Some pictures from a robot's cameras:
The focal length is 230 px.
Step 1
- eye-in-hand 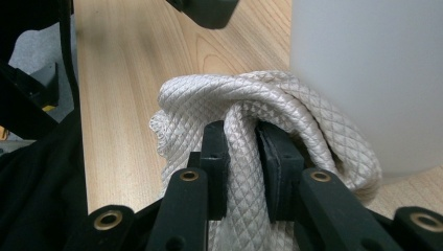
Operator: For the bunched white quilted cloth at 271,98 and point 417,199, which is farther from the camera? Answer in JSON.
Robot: {"answer": "point 417,199"}
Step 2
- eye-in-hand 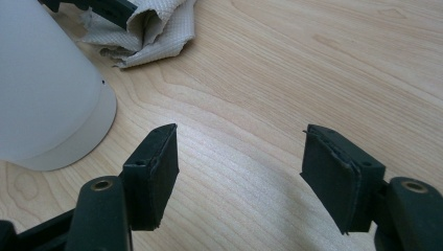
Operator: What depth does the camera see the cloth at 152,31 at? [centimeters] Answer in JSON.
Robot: {"answer_cm": 18.4}
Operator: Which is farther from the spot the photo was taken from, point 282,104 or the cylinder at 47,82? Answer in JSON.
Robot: {"answer": "point 282,104"}
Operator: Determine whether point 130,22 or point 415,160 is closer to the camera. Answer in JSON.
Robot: {"answer": "point 415,160"}
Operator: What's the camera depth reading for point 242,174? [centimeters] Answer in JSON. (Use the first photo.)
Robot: {"answer_cm": 7.9}
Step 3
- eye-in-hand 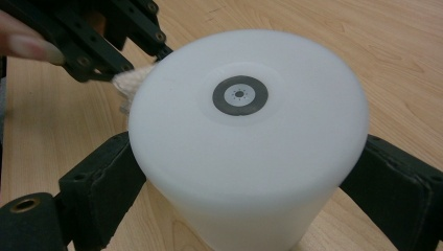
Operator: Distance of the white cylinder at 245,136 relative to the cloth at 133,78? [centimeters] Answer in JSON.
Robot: {"answer_cm": 9.3}
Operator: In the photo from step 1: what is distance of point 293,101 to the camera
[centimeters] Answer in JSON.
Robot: {"answer_cm": 8.1}
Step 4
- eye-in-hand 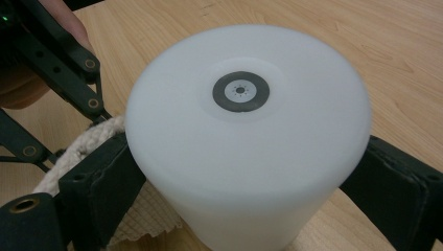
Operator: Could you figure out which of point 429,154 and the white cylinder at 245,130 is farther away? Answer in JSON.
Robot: {"answer": "point 429,154"}
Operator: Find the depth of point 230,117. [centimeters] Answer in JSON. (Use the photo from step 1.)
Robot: {"answer_cm": 9.1}
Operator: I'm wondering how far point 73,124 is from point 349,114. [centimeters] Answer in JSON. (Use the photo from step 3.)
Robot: {"answer_cm": 27.5}
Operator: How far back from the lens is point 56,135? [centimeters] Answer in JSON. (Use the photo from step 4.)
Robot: {"answer_cm": 23.4}
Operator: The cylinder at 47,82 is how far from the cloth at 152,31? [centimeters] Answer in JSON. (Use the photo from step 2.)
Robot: {"answer_cm": 9.2}
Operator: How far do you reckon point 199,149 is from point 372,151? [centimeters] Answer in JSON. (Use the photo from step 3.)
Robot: {"answer_cm": 5.5}
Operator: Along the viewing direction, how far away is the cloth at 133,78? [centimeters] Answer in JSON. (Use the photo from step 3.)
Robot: {"answer_cm": 12.9}
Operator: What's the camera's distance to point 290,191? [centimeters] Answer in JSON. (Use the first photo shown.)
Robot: {"answer_cm": 7.3}
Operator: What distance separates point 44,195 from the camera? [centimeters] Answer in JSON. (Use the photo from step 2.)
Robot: {"answer_cm": 14.7}
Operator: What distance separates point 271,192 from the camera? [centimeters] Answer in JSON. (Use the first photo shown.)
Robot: {"answer_cm": 7.5}
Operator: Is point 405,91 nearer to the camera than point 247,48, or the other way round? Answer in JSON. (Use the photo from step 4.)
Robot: {"answer": "point 247,48"}
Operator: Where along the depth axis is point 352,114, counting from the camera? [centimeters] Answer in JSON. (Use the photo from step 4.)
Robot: {"answer_cm": 6.5}
